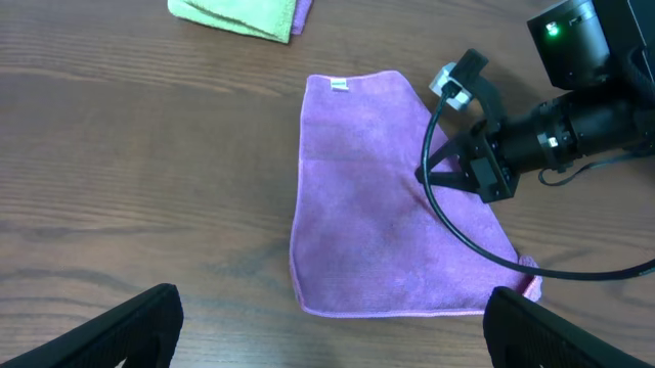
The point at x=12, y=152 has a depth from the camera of 0.362 metres.
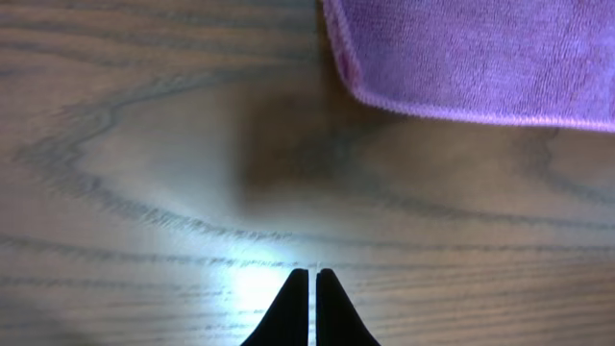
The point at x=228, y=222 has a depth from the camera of 0.134 metres.
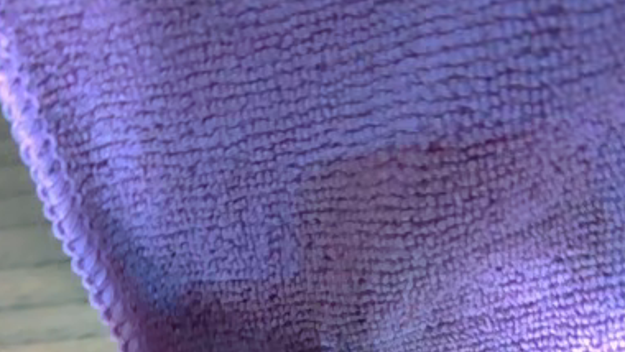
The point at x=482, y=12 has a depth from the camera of 0.069 metres.
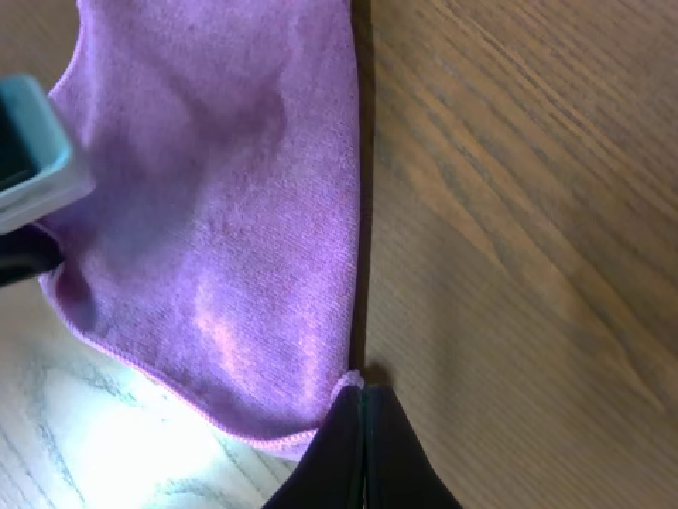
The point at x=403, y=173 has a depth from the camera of 0.249 metres.
